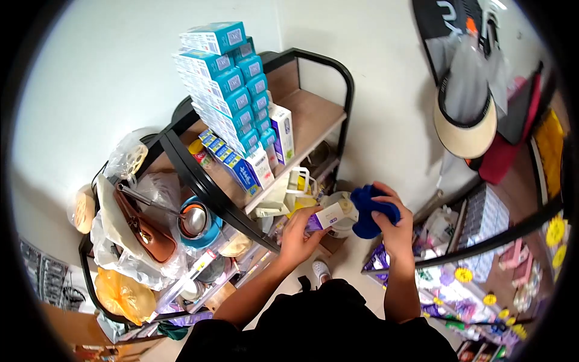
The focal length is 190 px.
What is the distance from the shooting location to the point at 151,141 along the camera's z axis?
19.56 inches

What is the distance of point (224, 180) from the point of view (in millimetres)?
680

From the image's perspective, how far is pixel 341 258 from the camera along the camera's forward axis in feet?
4.77

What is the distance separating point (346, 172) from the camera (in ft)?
4.19

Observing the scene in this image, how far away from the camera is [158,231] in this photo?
1.468ft

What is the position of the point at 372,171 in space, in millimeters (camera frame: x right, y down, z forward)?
(511, -44, 1122)

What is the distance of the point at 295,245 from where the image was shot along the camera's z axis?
14.20 inches

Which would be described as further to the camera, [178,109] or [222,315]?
[178,109]

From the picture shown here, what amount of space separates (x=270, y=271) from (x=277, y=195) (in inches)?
15.49

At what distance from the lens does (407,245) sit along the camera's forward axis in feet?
0.95

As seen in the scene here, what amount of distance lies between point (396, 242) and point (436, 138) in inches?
21.23

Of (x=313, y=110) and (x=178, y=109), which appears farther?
(x=313, y=110)

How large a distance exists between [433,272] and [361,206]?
2.165 ft

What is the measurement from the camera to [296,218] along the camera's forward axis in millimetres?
376

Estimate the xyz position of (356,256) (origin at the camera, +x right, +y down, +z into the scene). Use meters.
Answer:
(0.534, 0.668, 1.420)

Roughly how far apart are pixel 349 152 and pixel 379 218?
826 mm

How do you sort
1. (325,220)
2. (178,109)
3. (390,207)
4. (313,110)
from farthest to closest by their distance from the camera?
(313,110), (178,109), (325,220), (390,207)

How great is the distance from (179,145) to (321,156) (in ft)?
2.78

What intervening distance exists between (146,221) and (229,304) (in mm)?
355

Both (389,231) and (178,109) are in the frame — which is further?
(178,109)

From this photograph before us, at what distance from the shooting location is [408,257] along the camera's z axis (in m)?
0.29

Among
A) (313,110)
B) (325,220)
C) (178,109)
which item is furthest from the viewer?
(313,110)

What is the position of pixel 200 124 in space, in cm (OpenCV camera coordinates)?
(-33.6, -19.1, 58.4)
